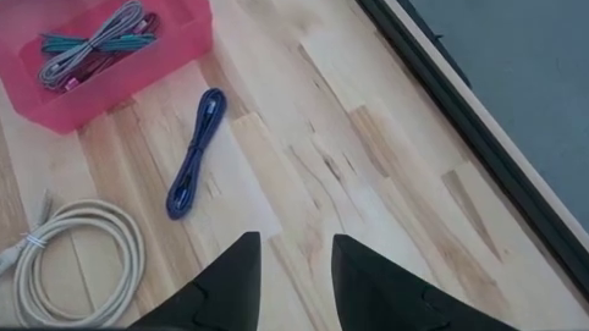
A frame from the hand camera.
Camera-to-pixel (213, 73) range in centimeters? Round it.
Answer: 51
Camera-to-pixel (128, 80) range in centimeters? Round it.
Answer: 47
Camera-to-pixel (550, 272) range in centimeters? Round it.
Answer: 41
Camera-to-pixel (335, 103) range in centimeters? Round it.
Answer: 49
